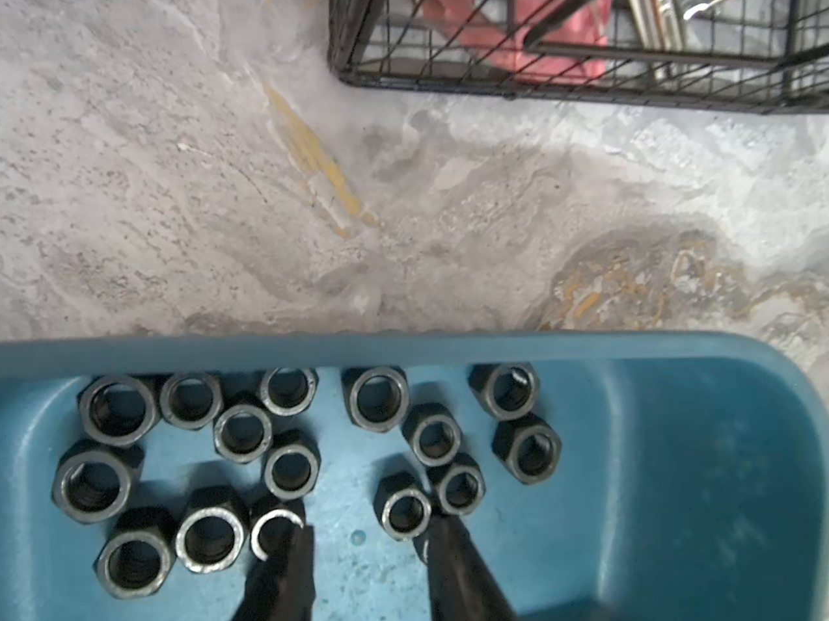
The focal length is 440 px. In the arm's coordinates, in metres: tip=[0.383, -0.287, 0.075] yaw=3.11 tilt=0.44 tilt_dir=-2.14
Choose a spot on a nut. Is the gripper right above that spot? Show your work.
Nut: pixel (527, 443)
Where the gripper would land: (332, 430)
Offset right in the picture ≈ 0.073 m
Offset up in the picture ≈ -0.011 m
Picture right, in the arm's axes = (cos(yaw), sin(yaw)) = (cos(3.11), sin(3.11)) = (-1.000, 0.032)
Picture up, in the arm's axes = (-sin(yaw), cos(yaw)) = (-0.032, -1.000)
Move = offset right × picture right + offset up × picture up = 0.073 × (-1.000, 0.032) + (-0.011) × (-0.032, -1.000) = (-0.073, 0.013) m
Goal = tip + move = (0.383, -0.287) + (-0.073, 0.013) = (0.310, -0.274) m
Distance to move = √((-0.073)² + 0.013²) = 0.074 m
Lined up (within 0.02 m)? 0.074 ≥ 0.02, so no
